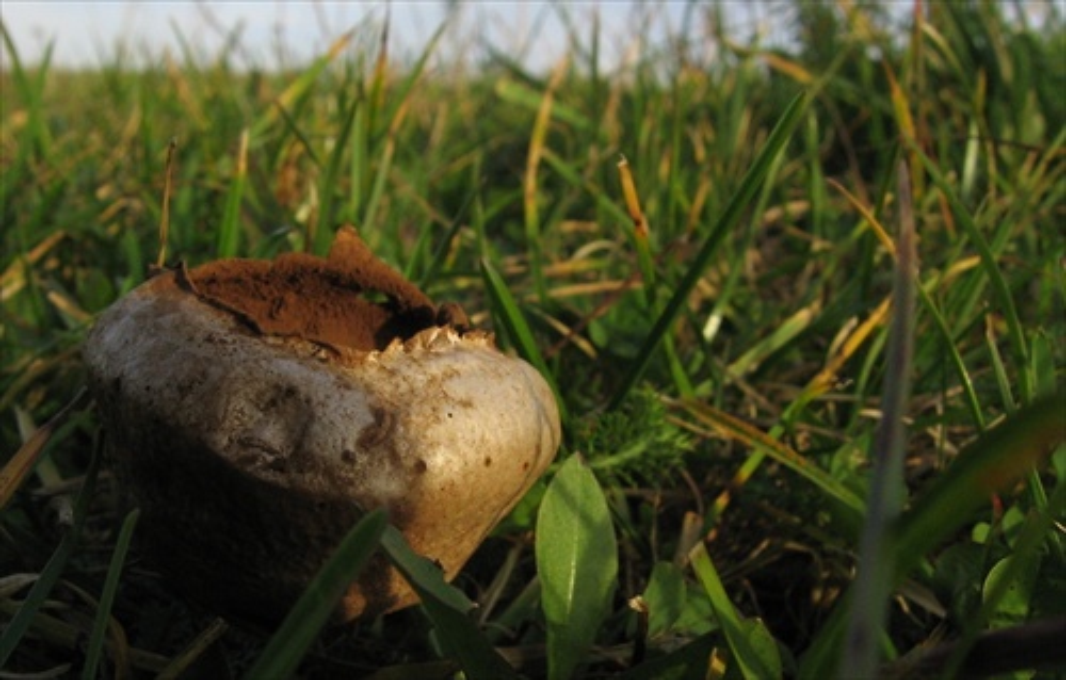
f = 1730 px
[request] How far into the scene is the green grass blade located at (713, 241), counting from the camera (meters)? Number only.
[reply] 0.274
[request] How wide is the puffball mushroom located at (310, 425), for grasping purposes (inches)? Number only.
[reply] 2.3
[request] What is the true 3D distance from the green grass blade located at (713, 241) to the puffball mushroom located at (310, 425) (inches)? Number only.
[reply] 3.4
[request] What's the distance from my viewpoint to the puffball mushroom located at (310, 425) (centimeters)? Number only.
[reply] 21.5
